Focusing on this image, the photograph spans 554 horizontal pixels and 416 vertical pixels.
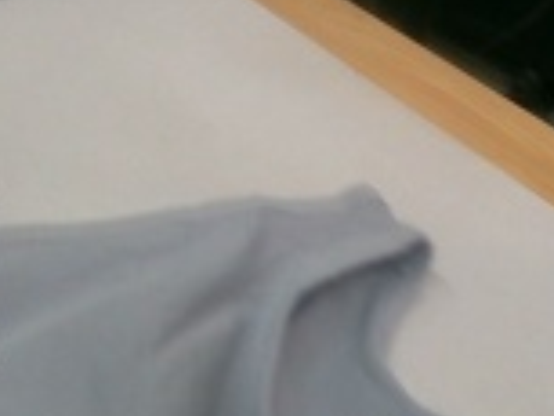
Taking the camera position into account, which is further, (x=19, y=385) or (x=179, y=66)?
(x=179, y=66)

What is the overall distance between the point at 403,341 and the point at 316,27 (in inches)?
12.62

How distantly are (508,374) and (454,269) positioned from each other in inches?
2.46

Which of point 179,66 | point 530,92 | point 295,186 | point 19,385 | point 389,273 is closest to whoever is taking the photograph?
point 19,385

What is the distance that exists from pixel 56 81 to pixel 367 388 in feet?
0.893

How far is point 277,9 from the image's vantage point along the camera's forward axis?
2.029 ft

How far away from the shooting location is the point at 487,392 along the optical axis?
0.335 meters

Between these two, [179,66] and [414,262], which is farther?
[179,66]

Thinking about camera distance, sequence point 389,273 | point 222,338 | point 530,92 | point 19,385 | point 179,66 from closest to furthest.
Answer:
1. point 19,385
2. point 222,338
3. point 389,273
4. point 179,66
5. point 530,92

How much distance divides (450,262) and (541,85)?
1489 mm

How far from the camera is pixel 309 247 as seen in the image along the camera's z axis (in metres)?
0.331

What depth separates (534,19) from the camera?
60.64 inches

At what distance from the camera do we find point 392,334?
35.2 cm

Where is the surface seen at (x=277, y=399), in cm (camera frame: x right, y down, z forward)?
(0.0, 7.1, 29.4)

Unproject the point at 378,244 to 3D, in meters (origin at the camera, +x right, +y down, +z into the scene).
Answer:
(0.043, 0.015, 0.347)

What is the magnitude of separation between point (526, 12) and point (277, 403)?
1.408 metres

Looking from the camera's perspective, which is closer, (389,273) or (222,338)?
(222,338)

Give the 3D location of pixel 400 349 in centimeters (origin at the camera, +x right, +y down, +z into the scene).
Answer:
(5.3, 6.1, 34.7)

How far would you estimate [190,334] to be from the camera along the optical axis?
11.19 inches

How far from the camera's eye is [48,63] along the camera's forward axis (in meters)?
0.482

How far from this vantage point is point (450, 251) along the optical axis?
40.1 centimetres

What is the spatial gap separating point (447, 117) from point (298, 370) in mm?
272

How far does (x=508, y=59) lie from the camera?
64.24 inches
